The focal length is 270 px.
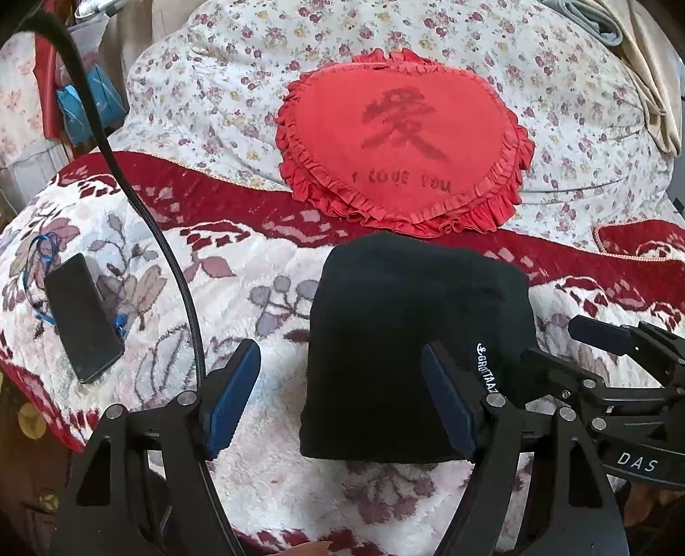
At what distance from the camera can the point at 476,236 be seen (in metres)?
0.341

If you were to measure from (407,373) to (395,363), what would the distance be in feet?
0.034

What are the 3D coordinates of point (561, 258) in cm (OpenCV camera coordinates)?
(33.7, -3.1, 31.8)

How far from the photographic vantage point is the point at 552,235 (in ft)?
1.403

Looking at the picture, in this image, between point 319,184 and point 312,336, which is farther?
point 319,184

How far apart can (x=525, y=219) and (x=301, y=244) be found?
1.466 ft

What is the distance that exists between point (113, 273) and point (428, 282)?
15.31 inches

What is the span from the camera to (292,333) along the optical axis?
0.771ft

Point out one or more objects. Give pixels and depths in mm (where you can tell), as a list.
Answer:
- plush floral blanket [238,300]: 255 mm
- black phone [83,318]
- flowered quilt [211,80]: 435 mm
- red heart-shaped cushion [403,141]: 328 mm

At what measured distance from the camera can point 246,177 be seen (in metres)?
0.455

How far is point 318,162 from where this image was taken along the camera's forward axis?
0.357m

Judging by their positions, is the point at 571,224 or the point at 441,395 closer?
the point at 441,395

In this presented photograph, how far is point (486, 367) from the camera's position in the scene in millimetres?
180

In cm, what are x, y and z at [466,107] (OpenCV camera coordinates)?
(18.9, -25.9, 32.3)

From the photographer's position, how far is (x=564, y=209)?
430 millimetres

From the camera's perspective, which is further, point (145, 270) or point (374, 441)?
point (145, 270)

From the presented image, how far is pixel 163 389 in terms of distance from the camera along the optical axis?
19.2cm

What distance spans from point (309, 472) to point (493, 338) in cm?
17.7
